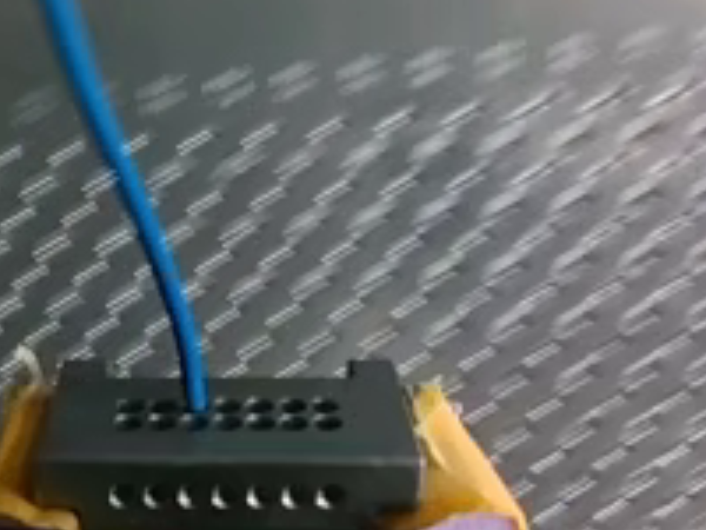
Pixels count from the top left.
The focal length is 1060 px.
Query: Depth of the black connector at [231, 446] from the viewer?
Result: Approx. 4.5 in
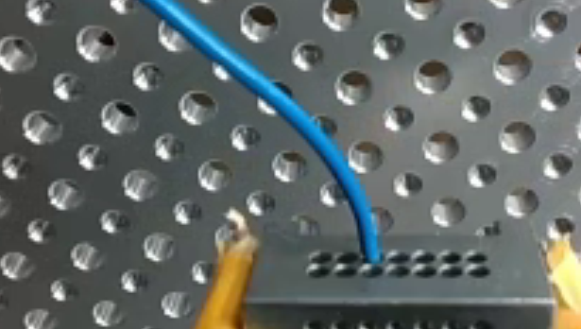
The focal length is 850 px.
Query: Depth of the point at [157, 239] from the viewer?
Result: Approx. 9.6 in
